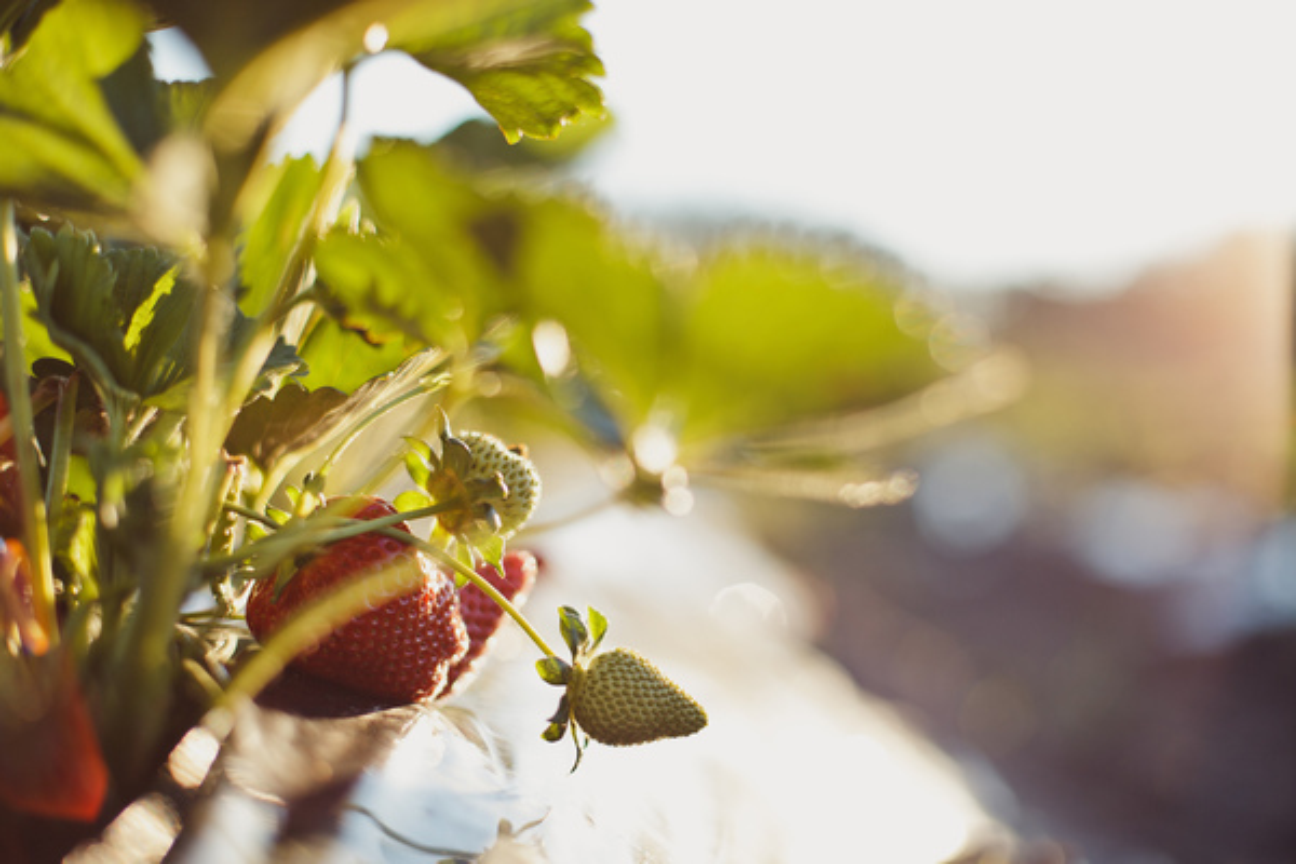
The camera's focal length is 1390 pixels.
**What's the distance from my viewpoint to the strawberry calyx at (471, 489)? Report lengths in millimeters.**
247 millimetres.

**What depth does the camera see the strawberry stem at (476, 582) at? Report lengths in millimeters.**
243 millimetres.

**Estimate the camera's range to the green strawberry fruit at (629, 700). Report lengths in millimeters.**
251 millimetres.

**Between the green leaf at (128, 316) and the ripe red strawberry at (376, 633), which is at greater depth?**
The ripe red strawberry.

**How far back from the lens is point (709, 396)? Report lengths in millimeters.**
177 millimetres.

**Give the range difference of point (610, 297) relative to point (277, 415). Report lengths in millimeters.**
-60 millimetres.

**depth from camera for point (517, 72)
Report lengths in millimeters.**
225 millimetres.

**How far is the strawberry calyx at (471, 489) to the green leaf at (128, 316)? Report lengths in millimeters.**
64 millimetres.

